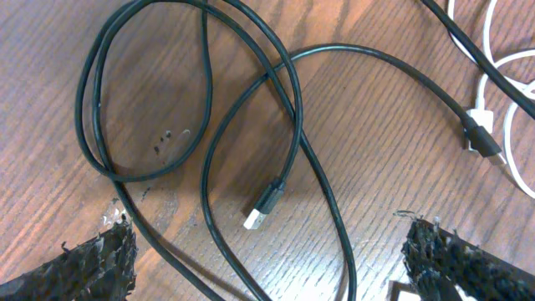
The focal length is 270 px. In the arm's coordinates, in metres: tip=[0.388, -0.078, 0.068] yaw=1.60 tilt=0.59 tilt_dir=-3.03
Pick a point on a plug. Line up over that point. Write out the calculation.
Plug: at (273, 191)
Going straight down, the gripper lands at: (271, 224)
Offset right in the image ≈ 0.002 m
Offset up in the image ≈ 0.020 m
Image right, in the arm's axes = (cos(yaw), sin(yaw)) = (cos(1.60), sin(1.60)) = (-0.029, 1.000)
Image up, in the arm's axes = (-sin(yaw), cos(yaw)) = (-1.000, -0.029)
Move = offset right * image right + offset up * image up = 0.002 * (-0.029, 1.000) + 0.020 * (-1.000, -0.029) = (-0.020, 0.001) m
New position = tip + move = (0.388, -0.078) + (-0.020, 0.001) = (0.368, -0.077) m
Distance to move = sqrt((-0.020)^2 + 0.001^2) = 0.02002 m
Lined up before the move (within 0.02 m)? 0.02002 >= 0.02, so no
